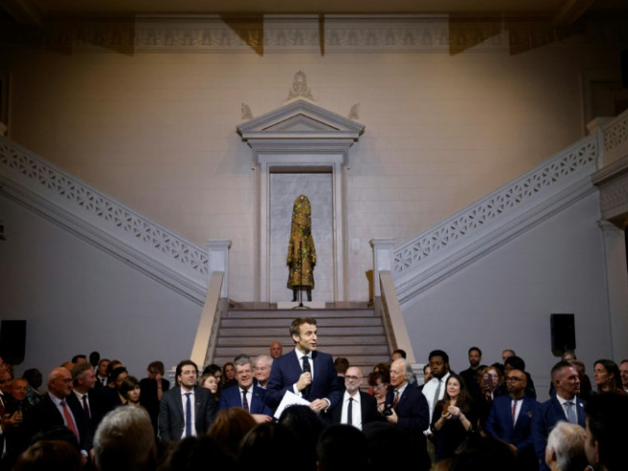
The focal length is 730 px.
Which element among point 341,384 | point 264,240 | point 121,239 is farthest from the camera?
point 264,240

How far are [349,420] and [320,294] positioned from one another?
10.6 metres

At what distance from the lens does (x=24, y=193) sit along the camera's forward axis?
1387 cm

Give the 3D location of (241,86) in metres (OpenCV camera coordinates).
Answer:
(-1.65, -3.40, 16.68)

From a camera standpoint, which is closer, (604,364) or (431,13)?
(604,364)

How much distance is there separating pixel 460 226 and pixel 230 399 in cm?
807

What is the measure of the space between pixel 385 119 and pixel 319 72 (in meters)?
1.86

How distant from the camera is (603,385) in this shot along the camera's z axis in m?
6.70

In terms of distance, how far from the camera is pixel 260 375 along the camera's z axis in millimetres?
6905

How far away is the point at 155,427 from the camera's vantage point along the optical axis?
7961mm

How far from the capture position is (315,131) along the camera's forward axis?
16172mm

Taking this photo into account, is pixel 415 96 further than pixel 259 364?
Yes

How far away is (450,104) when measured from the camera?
1672 cm

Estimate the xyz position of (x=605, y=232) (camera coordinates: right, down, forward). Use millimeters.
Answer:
(5484, -63, 13745)

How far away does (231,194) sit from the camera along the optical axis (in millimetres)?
16356

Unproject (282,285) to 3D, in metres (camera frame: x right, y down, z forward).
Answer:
(-0.71, 1.11, 16.40)

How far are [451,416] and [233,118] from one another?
1148 cm

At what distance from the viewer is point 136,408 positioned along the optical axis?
3178 mm

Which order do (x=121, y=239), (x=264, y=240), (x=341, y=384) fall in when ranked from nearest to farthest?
(x=341, y=384), (x=121, y=239), (x=264, y=240)

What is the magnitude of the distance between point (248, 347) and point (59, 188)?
5106mm

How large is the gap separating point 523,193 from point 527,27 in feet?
17.0

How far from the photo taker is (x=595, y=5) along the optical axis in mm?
16481
